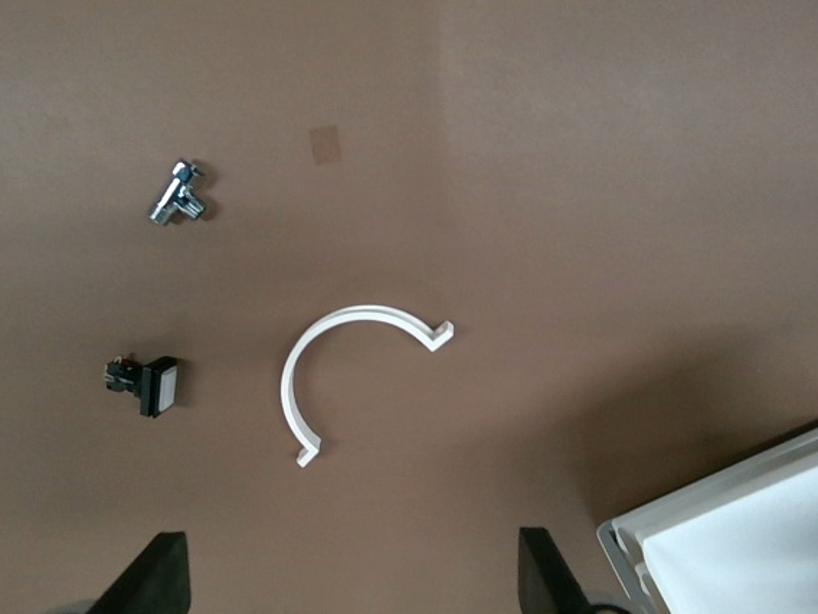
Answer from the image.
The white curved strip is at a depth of fifty centimetres.
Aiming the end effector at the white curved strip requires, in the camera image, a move up.
